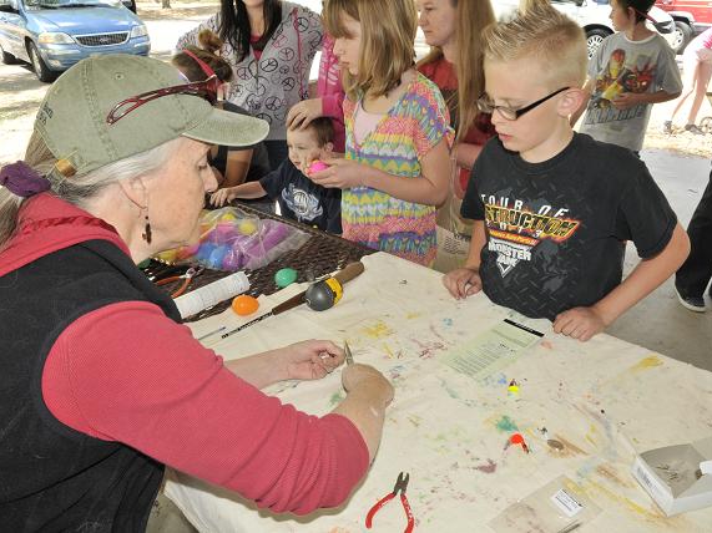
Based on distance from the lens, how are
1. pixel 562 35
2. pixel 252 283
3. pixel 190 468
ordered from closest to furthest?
pixel 190 468 → pixel 562 35 → pixel 252 283

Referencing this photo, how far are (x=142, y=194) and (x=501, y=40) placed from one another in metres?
1.04

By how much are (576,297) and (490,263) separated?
263mm

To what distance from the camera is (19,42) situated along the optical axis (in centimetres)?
701

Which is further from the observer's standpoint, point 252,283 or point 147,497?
point 252,283

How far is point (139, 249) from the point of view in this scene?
1.08m

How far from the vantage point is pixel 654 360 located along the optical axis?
1.31 metres

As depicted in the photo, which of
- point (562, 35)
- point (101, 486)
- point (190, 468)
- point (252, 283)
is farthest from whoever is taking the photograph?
point (252, 283)

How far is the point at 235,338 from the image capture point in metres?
1.48

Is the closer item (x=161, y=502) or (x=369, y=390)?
(x=369, y=390)

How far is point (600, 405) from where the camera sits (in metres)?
1.19

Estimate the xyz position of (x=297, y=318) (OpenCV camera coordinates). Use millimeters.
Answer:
(-162, 144, 1549)

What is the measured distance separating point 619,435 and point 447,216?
1744mm

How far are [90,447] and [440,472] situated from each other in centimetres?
60

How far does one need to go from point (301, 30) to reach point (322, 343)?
2.18 m

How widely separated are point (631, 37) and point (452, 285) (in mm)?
2294

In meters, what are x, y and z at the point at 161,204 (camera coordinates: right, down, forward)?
(-0.35, -0.11, 1.02)

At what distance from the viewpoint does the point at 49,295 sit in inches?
31.4

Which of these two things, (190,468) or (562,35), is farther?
(562,35)

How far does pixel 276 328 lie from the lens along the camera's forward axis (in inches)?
59.6

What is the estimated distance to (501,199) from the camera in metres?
1.63

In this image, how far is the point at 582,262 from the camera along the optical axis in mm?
1540

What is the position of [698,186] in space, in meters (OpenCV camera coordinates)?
(3.09, -0.72, 4.99)
